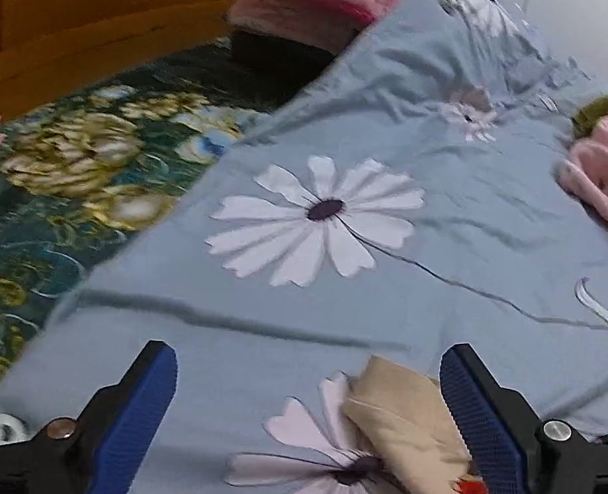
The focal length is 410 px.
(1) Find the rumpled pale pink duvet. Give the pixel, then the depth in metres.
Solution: I can't find the rumpled pale pink duvet in this picture.
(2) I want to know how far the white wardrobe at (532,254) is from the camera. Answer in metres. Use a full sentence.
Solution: I don't see any white wardrobe in this image.
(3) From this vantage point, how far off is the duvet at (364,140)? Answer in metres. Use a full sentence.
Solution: The duvet at (364,140) sits 0.508 meters from the camera.
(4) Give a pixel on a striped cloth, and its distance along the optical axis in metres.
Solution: I can't find the striped cloth in this picture.
